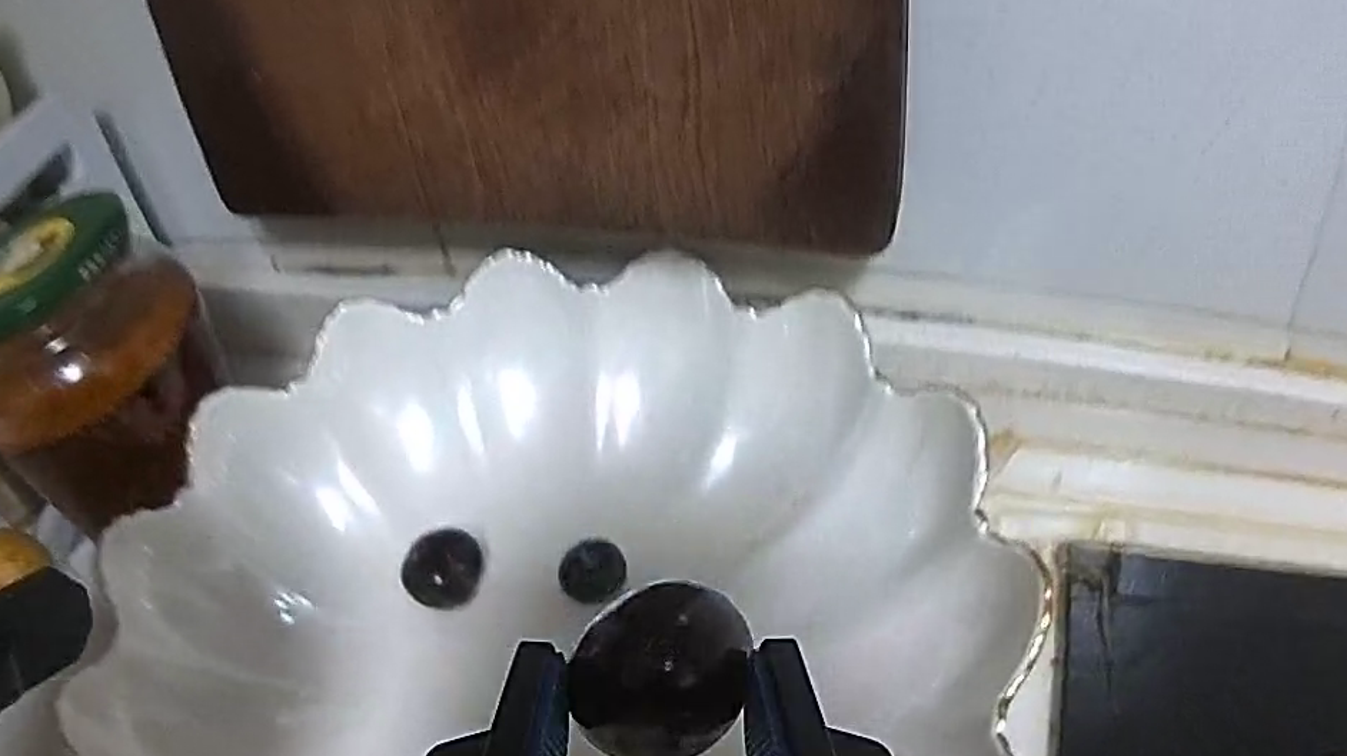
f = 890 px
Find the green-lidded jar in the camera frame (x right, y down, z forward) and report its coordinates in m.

(-0.191, -0.017, 0.253)

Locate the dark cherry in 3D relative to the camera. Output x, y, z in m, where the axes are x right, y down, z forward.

(-0.069, 0.045, 0.283)

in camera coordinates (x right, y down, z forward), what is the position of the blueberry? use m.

(-0.020, 0.047, 0.285)

